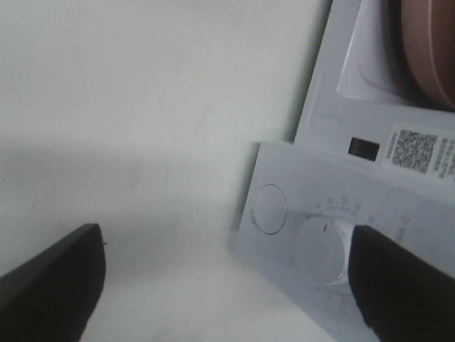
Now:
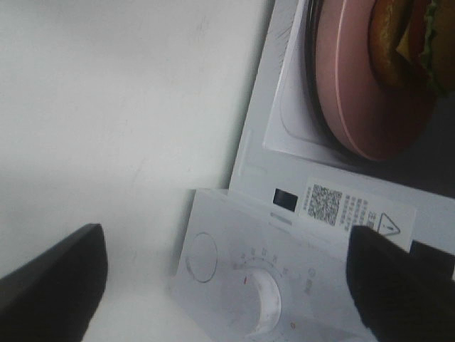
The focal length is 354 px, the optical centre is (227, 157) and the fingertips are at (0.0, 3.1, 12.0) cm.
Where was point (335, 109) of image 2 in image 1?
[424, 50]
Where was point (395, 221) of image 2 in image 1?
out of view
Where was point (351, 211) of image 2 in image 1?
[448, 156]
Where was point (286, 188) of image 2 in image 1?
[365, 136]
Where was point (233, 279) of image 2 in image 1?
[309, 228]
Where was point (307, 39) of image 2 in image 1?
out of view
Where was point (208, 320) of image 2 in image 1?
[278, 272]
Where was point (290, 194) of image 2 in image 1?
[370, 142]
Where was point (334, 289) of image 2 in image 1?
[433, 236]
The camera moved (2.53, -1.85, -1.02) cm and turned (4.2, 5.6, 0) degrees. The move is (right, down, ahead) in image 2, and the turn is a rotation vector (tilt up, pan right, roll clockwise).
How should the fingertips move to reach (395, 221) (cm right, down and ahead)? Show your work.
In image 1: out of view, so can't triangulate
Estimated depth ≈ 17.5 cm
Right of the camera = (x − centre x) × depth / focal length = (395 − 227) × 17.5 / 354 = 8.3 cm
Down from the camera = (y − centre y) × depth / focal length = (221 − 157) × 17.5 / 354 = 3.2 cm
From the fingertips = (right, down, depth) − fingertips = (8.3, 3.2, 17.5) − (0.0, 3.1, 12.0) = (8.3, 0.1, 5.5) cm
Between the fingers? no
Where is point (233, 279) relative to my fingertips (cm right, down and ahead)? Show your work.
In image 1: (309, 228)
Lens distortion: small
With the camera's turn undone = (309, 228) rotated by (-4.2, -5.6, 0) degrees = (274, 254)
Parallax in x = 274 − 233 = 41 px
Pixels from centre = 274 − 227 = 47 px
Depth = (focal length × move right − pixels from centre × move ahead) / parallax = (354 × 2.53 − 47 × (-1.02)) / 41 = (895.62 − (-47.94)) / 41 = 943.56 / 41 = 23.0 cm
Right of the camera = (x − centre x) × depth / focal length = (233 − 227) × 23.0 / 354 = 0.4 cm
Down from the camera = (y − centre y) × depth / focal length = (279 − 157) × 23.0 / 354 = 7.9 cm
From the fingertips = (right, down, depth) − fingertips = (0.4, 7.9, 23.0) − (0.0, 3.1, 12.0) = (0.4, 4.8, 11.0) cm
Between the fingers? no
